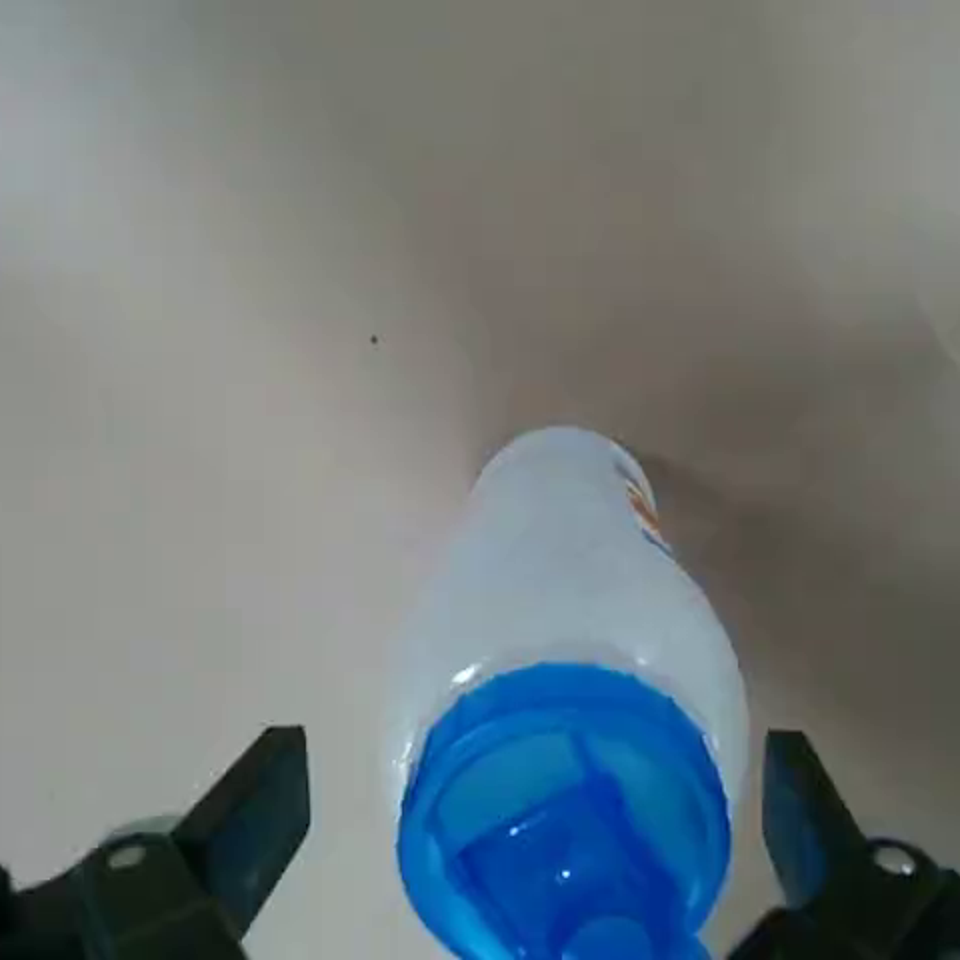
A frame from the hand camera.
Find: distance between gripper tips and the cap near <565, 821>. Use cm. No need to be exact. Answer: approx. 4 centimeters
